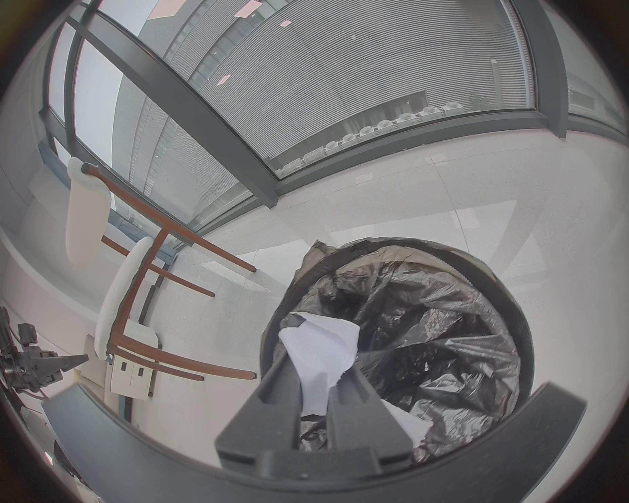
### I need to know: is pixel 356,189 over 0.4 m from the camera? Answer yes or no.
Yes

### Measured from the camera, is pixel 449,149 farther than pixel 232,110? Answer yes or no.
No

### How much greater is the camera distance to pixel 257,193 than to pixel 342,204?
Roughly 0.233 m

### Along the viewing direction, how far away is pixel 424,215?
Roughly 0.401 m

### From where this photo was taken, how far away is pixel 410,167?
Roughly 0.508 m

